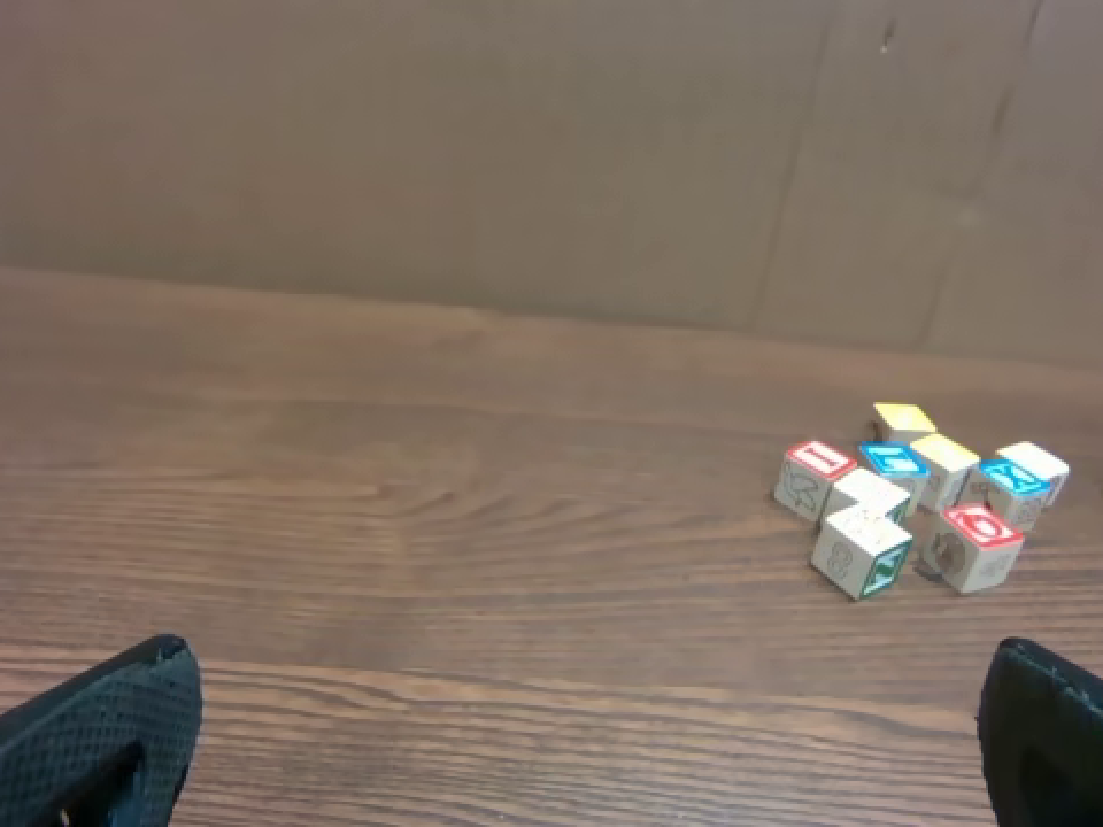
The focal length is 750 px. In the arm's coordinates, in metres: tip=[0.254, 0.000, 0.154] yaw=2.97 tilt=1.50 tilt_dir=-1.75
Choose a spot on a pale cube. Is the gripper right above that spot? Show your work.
Pale cube: pixel (973, 543)
Going straight down, the gripper lands: below the image
Error right in the image ≈ 0.206 m
Error up in the image ≈ 0.216 m
Image right, in the arm's axes = (cos(yaw), sin(yaw)) = (cos(2.97), sin(2.97)) = (-0.985, 0.171)
Image up, in the arm's axes = (-sin(yaw), cos(yaw)) = (-0.171, -0.985)
Move = error right × image right + error up × image up = 0.206 × (-0.985, 0.171) + 0.216 × (-0.171, -0.985) = (-0.240, -0.178) m
Goal = tip + move = (0.254, 0.000) + (-0.240, -0.178) = (0.014, -0.178) m
Distance to move = √((-0.240)² + (-0.178)²) = 0.299 m
Lined up (within 0.02 m)? 0.299 ≥ 0.02, so no
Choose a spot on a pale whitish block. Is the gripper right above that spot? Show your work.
Pale whitish block: pixel (860, 552)
Going straight down, the gripper lands: below the image
Error right in the image ≈ 0.147 m
Error up in the image ≈ 0.205 m
Image right, in the arm's axes = (cos(yaw), sin(yaw)) = (cos(2.97), sin(2.97)) = (-0.985, 0.171)
Image up, in the arm's axes = (-sin(yaw), cos(yaw)) = (-0.171, -0.985)
Move = error right × image right + error up × image up = 0.147 × (-0.985, 0.171) + 0.205 × (-0.171, -0.985) = (-0.180, -0.177) m
Goal = tip + move = (0.254, 0.000) + (-0.180, -0.177) = (0.074, -0.177) m
Distance to move = √((-0.180)² + (-0.177)²) = 0.252 m
Lined up (within 0.02 m)? 0.252 ≥ 0.02, so no
